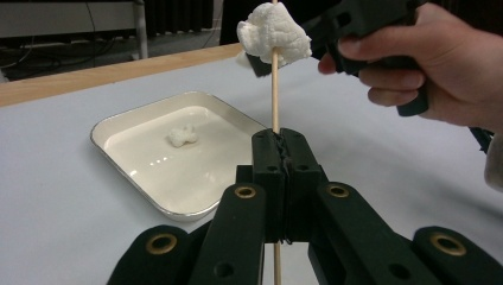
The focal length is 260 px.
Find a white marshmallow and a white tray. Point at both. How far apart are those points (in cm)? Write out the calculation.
White marshmallow: pixel (269, 30), depth ≈ 14.4 cm
White tray: pixel (182, 176), depth ≈ 24.0 cm
Gap in the image plane ≈ 12.0 cm
Depth gap = 24.0 − 14.4 = 9.6 cm
Distance = √(gap in the image plane² + depth gap²) = √(12.0² + 9.6²) = 15.4 cm
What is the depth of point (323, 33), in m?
0.18
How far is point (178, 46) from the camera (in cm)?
204.3
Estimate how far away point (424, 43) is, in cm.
17.2
